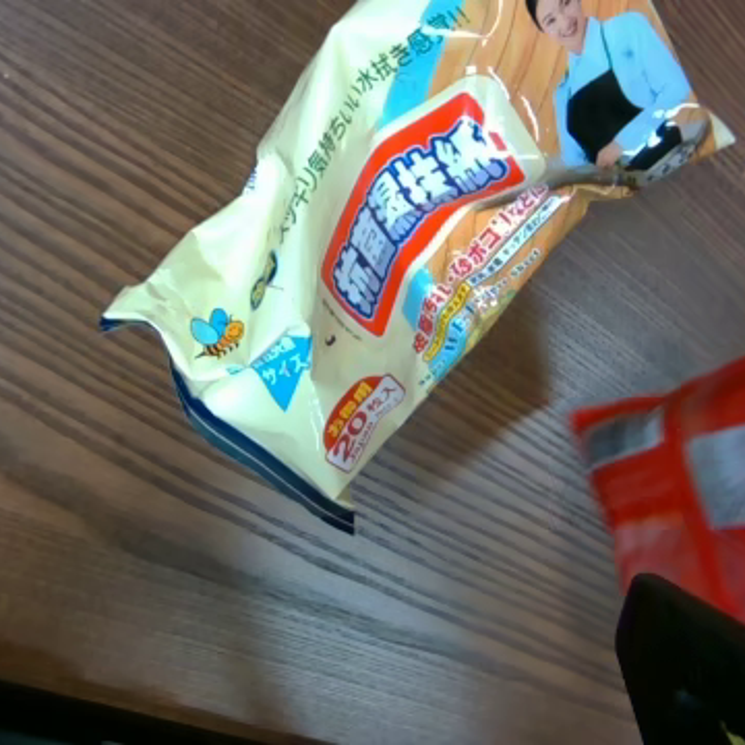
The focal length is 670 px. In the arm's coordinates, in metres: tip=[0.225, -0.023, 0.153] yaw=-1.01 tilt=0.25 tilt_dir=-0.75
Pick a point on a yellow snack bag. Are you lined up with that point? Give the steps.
Yellow snack bag: at (483, 112)
Going straight down, the gripper lands at: (185, 331)
Error right in the image ~ 0.095 m
Error up in the image ~ 0.064 m
Image right, in the arm's axes = (cos(yaw), sin(yaw)) = (cos(-1.01), sin(-1.01)) = (0.532, -0.847)
Image up, in the arm's axes = (-sin(yaw), cos(yaw)) = (0.847, 0.532)
Move = error right * image right + error up * image up = 0.095 * (0.532, -0.847) + 0.064 * (0.847, 0.532) = (0.105, -0.046) m
Target = tip + move = (0.225, -0.023) + (0.105, -0.046) = (0.330, -0.069) m
Distance to move = sqrt(0.105**2 + (-0.046)**2) = 0.115 m
Lined up (within 0.02 m)? 0.115 >= 0.02, so no
